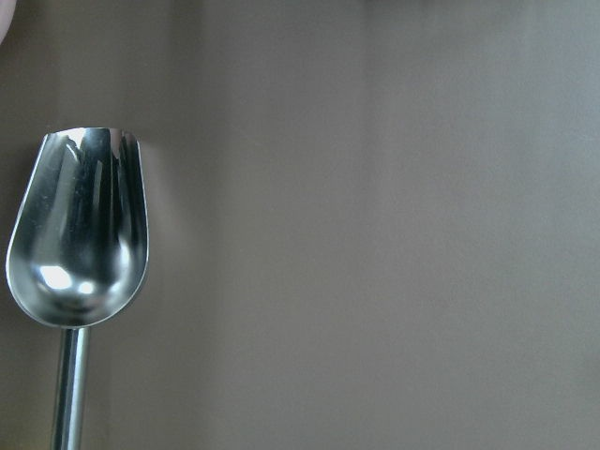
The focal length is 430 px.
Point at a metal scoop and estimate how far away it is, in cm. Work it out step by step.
Pixel: (78, 248)
Edge pixels: (6, 267), (129, 301)
Size in pixels = √((129 − 6)² + (301 − 267)²) = 128 px
Real size ≈ 8.7 cm
Depth = focal length × real size / size in pixels = 430 × 8.7 / 128 = 29.2 cm
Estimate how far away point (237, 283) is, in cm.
34.5
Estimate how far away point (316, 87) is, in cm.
34.0
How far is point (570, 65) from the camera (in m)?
0.344
